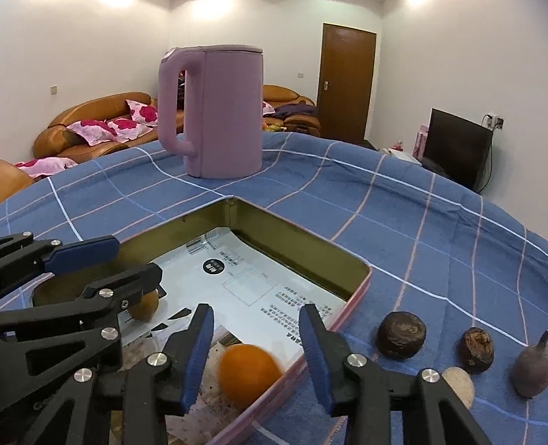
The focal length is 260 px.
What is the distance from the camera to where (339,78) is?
367.6 centimetres

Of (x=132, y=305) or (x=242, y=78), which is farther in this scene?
(x=242, y=78)

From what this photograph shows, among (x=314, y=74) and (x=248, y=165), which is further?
(x=314, y=74)

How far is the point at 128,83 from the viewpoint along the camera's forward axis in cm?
280.9

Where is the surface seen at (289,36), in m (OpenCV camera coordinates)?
(0.309, -3.036, 3.365)

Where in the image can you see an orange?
(250, 375)

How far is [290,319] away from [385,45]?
438.7cm

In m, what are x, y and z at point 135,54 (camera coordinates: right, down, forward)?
(-1.937, -2.535, 2.741)

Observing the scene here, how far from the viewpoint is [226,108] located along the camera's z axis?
34.8 cm

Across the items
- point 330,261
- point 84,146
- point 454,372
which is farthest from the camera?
point 84,146

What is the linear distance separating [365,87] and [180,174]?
4.320 m

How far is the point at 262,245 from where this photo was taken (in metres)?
0.240

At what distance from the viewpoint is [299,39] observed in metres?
3.373

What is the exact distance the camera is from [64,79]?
1732 mm

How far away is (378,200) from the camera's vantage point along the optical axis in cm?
34.9

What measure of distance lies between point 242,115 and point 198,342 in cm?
35.1

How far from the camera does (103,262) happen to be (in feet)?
0.477

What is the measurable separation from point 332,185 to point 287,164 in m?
0.099

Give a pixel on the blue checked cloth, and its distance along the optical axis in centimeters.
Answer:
(439, 249), 27.6 centimeters
